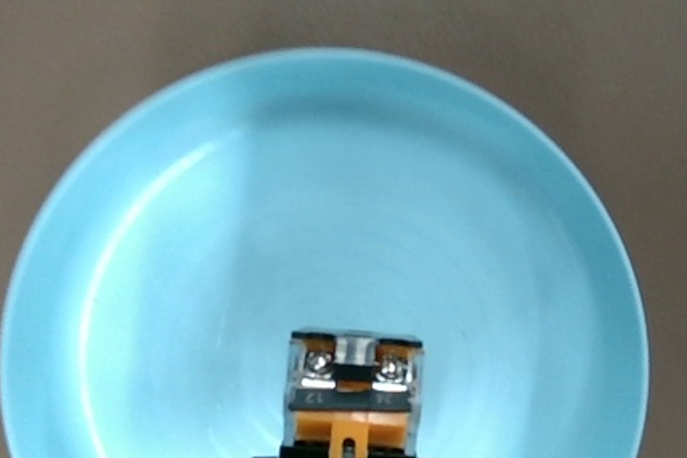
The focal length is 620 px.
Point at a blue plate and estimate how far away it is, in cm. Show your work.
Location: (284, 192)
Endpoints: (7, 304), (641, 306)
Apparent size = √((641 − 7)² + (306 − 304)²) = 634 px
Real size ≈ 17.9 cm
Depth = focal length × real size / apparent size = 620 × 17.9 / 634 = 17.5 cm
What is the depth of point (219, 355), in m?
0.190
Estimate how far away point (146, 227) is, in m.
0.184
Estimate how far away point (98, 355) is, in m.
0.187
